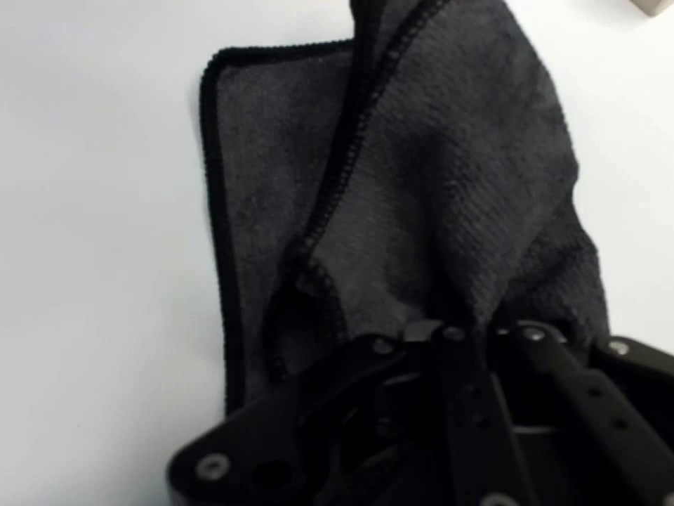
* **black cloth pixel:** x=462, y=161
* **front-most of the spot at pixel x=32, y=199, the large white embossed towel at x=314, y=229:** large white embossed towel not found
